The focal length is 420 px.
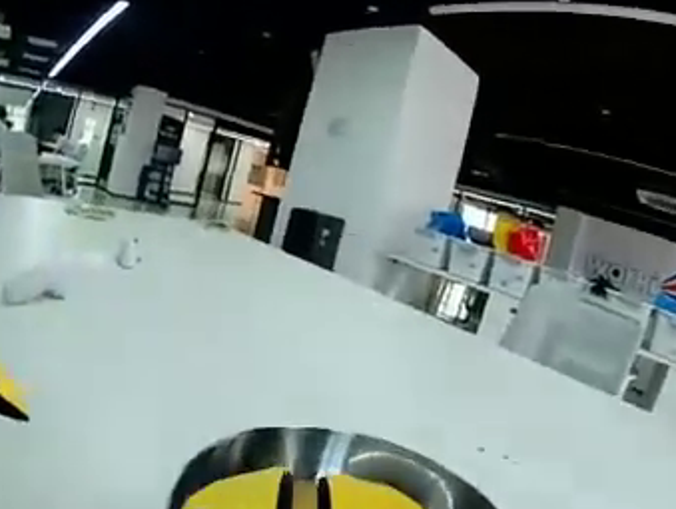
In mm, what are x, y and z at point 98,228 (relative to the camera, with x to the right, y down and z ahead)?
(-728, -85, 1137)

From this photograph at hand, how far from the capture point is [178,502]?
175mm

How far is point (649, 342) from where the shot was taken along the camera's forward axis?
1.741m

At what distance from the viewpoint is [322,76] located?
137.14 inches

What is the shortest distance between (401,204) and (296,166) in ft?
3.293

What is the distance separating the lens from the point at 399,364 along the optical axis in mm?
740

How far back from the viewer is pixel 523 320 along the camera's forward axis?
4.396 feet

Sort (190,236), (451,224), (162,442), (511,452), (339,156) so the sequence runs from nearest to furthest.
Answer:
(162,442) < (511,452) < (190,236) < (451,224) < (339,156)

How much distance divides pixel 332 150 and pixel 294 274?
219.9 centimetres

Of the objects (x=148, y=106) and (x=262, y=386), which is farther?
(x=148, y=106)

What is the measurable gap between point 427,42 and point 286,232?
74.56 inches

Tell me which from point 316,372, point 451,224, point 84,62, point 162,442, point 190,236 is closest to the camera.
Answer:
point 162,442

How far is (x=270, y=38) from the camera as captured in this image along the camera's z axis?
4.049m

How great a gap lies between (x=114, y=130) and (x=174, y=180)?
1.354 meters

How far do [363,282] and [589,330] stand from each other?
1860 mm

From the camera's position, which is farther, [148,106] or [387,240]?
[148,106]

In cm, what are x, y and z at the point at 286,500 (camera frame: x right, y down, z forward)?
(-1.1, 5.8, 8.7)

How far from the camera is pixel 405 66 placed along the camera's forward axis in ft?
9.577

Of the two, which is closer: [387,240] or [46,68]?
[387,240]

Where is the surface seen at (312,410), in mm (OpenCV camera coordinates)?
(-30, 189, 486)

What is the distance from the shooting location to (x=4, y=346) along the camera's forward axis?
367mm

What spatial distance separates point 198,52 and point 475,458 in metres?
5.462

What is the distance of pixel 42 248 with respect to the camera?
2.500 ft
